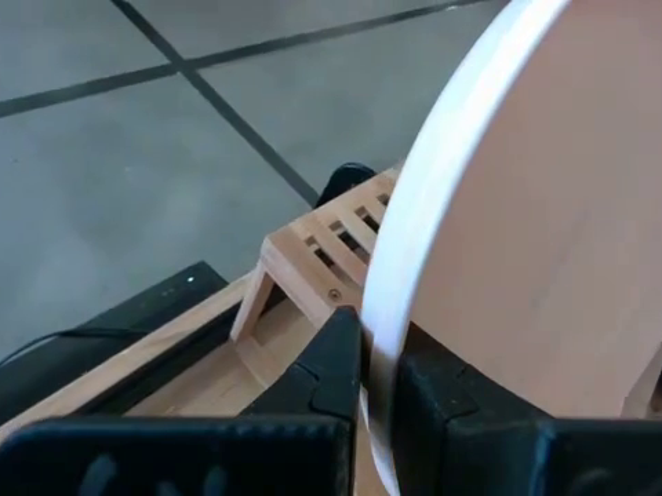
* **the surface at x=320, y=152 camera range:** 190.4cm.
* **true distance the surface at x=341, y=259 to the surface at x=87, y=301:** 115.5cm.
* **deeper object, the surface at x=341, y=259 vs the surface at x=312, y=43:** The surface at x=312, y=43.
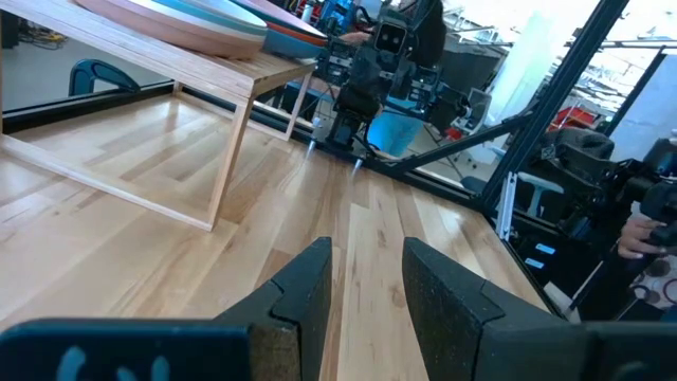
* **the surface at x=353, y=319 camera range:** 32.8cm.
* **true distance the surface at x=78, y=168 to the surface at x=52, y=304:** 18.7cm.
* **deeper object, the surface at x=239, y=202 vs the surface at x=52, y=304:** The surface at x=239, y=202.
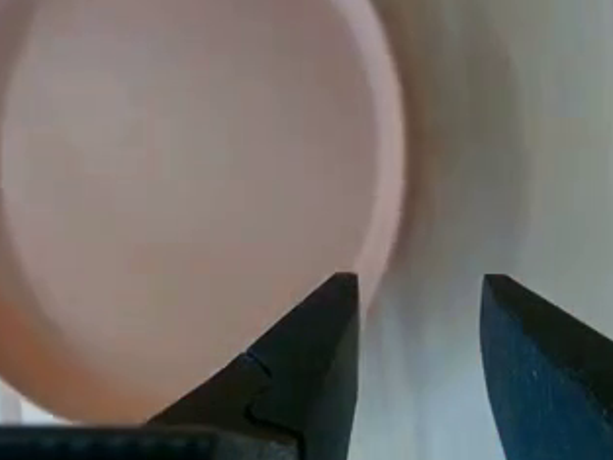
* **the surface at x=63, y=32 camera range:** 22.9cm.
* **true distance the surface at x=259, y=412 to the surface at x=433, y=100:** 14.3cm.
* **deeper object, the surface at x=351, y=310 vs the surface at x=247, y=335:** The surface at x=247, y=335.
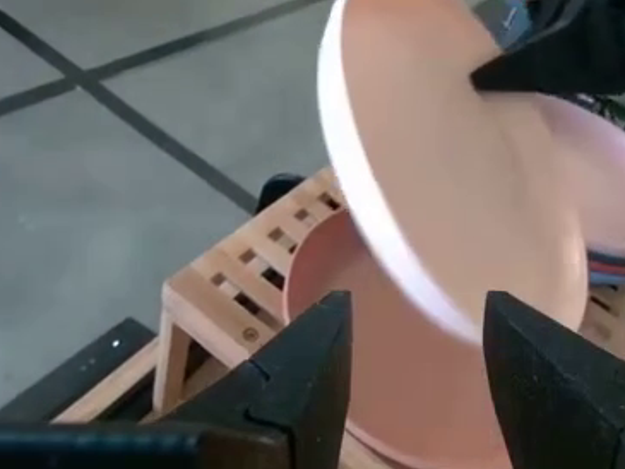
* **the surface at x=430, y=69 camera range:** 28.2cm.
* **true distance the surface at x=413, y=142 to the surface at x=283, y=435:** 21.3cm.
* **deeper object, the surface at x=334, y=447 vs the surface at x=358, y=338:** The surface at x=358, y=338.
